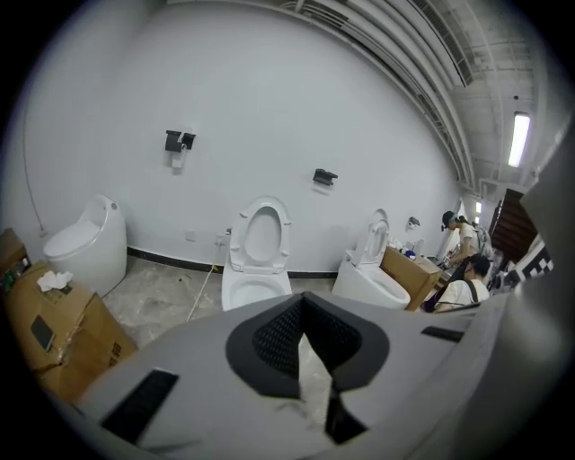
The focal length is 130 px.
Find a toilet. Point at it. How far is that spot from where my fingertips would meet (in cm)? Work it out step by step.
Where the fingertips would meet: pixel (304, 288), depth ≈ 11.0 cm
Toilet: pixel (254, 270), depth ≈ 73.5 cm
Forward = object depth - fingertip depth = 73.5 - 11.0 = 62.5 cm
Right of the fingertips ≈ -23.9 cm
Down from the fingertips ≈ 19.9 cm
Straight-line distance = √(forward² + right² + down²) = √(62.5² + (-23.9)² + 19.9²) = 69.8 cm
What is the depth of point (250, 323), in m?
0.061
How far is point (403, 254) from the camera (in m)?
1.116
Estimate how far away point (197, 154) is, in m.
0.738
